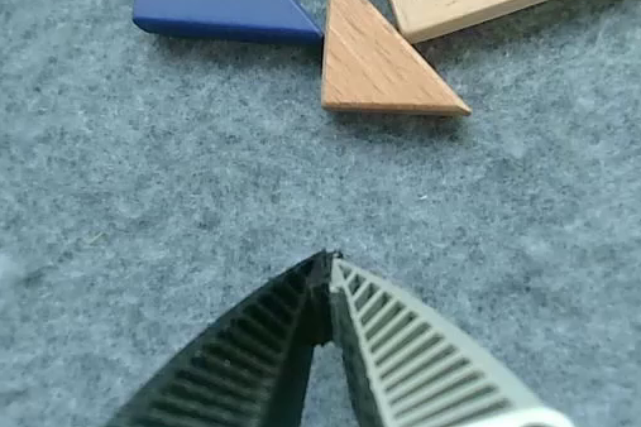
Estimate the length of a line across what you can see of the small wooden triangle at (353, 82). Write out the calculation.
True size: about 2.3 cm
Edge pixels: (327, 108), (401, 38)
Size in the image = sqrt((401 - 327)^2 + (108 - 38)^2) = 102 px
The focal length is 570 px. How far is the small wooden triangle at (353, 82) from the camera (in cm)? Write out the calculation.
Distance = focal length * true size / size in the image = 570 * 2.3 / 102 = 12.9 cm
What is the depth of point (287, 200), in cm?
13.9
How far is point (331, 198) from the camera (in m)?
0.138
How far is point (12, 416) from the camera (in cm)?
14.4
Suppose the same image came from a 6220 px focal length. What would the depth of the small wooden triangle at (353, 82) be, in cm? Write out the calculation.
Distance = focal length * true size / size in the image = 6220 * 2.3 / 102 = 140.3 cm
